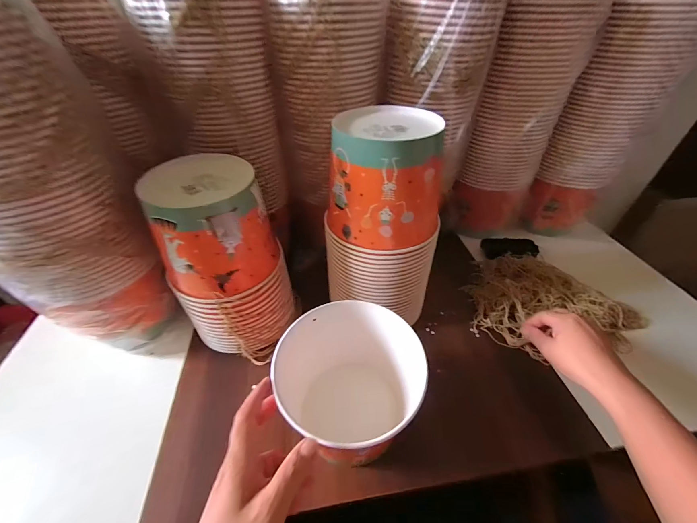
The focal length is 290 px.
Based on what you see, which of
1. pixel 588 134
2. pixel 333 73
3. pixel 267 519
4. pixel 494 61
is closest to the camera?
pixel 267 519

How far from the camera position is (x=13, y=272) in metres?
0.343

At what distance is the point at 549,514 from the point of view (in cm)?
55.9

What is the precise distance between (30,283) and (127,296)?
0.318ft

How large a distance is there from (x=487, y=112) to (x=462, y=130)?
0.199 ft

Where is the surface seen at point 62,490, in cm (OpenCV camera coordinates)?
(-54.8, 43.9, 56.3)

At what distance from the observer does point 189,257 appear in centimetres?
34.7

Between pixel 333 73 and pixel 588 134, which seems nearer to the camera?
pixel 333 73

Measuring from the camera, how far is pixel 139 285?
0.428m

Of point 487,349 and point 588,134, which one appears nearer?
point 487,349

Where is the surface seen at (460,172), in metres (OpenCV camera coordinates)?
(0.221, -0.175, 0.578)

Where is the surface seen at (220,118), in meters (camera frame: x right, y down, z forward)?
(-0.188, -0.211, 0.432)

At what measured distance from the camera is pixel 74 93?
1.050ft

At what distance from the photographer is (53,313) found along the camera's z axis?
38.2 centimetres

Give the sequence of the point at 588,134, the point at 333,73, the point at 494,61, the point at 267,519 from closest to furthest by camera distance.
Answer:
the point at 267,519, the point at 333,73, the point at 494,61, the point at 588,134

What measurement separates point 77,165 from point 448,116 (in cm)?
49.7

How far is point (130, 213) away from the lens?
402mm

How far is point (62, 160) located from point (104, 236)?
0.092 meters

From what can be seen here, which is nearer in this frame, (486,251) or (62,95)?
(62,95)

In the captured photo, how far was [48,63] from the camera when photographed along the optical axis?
0.285 m

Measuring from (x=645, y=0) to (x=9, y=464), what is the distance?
1184mm

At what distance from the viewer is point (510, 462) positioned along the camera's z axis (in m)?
0.389

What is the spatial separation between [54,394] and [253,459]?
55.8cm
